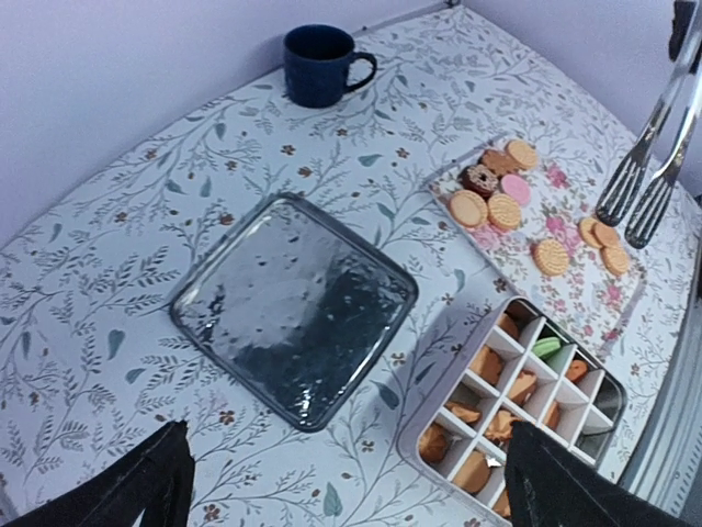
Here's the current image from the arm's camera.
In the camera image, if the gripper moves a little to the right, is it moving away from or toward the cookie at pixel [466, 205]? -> toward
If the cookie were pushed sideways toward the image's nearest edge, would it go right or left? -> right
